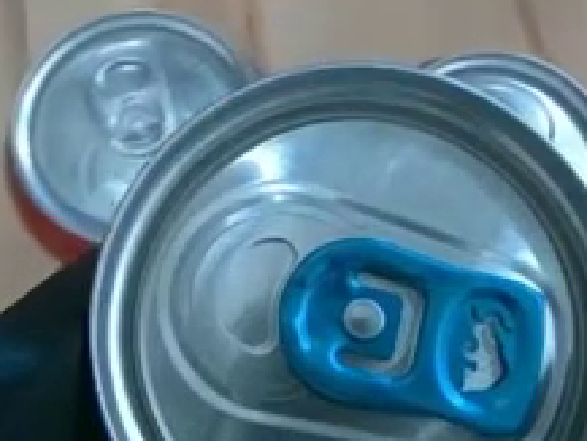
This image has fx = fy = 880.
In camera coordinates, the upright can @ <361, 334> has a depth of 84 millimeters.
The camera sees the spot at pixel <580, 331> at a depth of 86 millimeters.
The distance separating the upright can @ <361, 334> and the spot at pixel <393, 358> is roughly 4 millimeters.
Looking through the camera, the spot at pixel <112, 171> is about 186 millimeters away.
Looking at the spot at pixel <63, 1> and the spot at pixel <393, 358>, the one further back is the spot at pixel <63, 1>.
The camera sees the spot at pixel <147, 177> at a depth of 87 millimeters.
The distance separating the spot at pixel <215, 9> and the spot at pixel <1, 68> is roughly 81 millimeters.
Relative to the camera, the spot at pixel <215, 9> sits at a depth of 327 millimeters.
